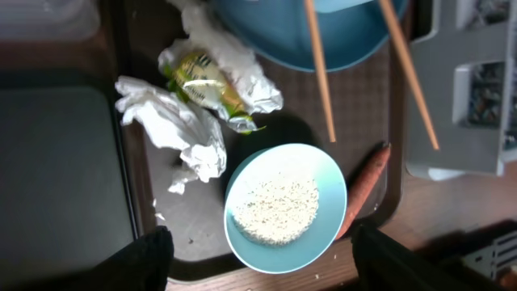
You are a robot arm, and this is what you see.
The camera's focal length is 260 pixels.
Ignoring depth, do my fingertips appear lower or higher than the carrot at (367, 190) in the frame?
The fingertips are lower in the frame.
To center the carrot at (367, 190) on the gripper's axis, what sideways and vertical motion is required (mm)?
You'd move 121 mm to the right and 102 mm down.
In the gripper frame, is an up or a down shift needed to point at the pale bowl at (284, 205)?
It's down in the gripper's frame.
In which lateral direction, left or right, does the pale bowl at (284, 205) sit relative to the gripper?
Pretty sure it's right.
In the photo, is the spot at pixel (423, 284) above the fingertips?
No.
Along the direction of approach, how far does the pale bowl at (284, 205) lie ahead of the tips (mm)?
That'd be 143 mm.
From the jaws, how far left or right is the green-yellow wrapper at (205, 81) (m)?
Just about 0.039 m to the left.
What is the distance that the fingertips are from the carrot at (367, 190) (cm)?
23.3 cm in a straight line.
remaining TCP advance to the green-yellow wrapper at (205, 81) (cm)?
12.2 cm.
